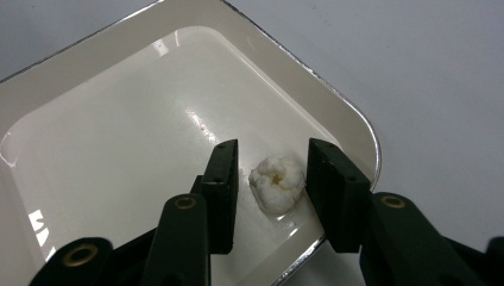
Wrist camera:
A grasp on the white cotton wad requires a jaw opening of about 2 cm.
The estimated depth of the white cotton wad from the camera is 10 cm.
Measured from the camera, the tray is 14 cm away.
